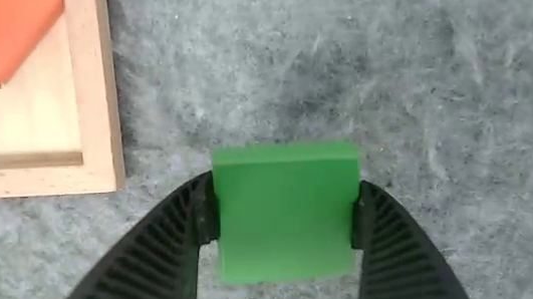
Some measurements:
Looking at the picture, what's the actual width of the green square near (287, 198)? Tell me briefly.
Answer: Looks like 0.037 metres.
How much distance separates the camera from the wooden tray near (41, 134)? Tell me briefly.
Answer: It's about 0.155 metres away.
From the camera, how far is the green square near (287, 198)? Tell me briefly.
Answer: Maybe 0.124 metres.
